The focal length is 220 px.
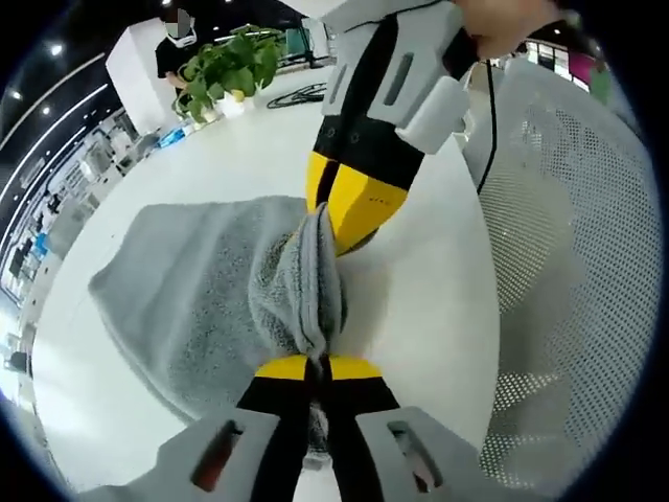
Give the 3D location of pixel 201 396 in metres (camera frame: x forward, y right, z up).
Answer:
(0.096, -0.075, -0.085)

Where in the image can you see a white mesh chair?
[570, 261]

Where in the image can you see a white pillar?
(141,73)

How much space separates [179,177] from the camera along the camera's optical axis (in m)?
0.35

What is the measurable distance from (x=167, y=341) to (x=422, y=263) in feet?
0.64

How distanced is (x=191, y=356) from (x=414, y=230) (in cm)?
18.7

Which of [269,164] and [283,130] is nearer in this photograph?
[269,164]

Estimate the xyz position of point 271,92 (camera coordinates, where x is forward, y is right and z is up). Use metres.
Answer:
(0.727, -0.236, 0.678)

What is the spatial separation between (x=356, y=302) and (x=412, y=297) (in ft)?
0.12

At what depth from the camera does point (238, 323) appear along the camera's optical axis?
4.98 inches

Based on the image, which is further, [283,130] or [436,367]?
[283,130]

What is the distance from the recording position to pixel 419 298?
5.36 inches

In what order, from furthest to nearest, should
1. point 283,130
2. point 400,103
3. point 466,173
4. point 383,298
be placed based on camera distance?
point 283,130 → point 466,173 → point 383,298 → point 400,103

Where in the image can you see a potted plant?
(225, 65)

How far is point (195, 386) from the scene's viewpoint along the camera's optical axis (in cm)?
9.9

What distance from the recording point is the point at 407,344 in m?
0.12

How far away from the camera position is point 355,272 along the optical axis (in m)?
0.16

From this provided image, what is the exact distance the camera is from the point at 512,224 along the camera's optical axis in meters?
0.14

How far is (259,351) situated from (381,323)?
7.6cm

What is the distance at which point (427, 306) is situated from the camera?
131 mm
